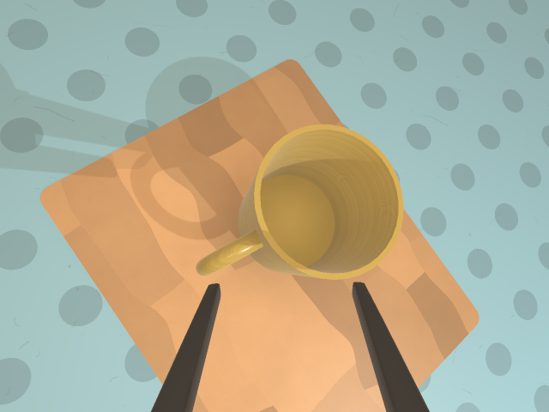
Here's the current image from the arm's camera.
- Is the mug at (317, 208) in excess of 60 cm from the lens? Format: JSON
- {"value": false}
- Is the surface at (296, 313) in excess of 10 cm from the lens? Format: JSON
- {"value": true}
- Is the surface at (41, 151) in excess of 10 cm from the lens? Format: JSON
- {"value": true}
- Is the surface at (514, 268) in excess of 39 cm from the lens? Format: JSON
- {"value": false}
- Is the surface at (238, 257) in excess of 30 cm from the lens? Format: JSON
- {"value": false}
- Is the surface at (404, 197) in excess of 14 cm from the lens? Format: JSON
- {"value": true}
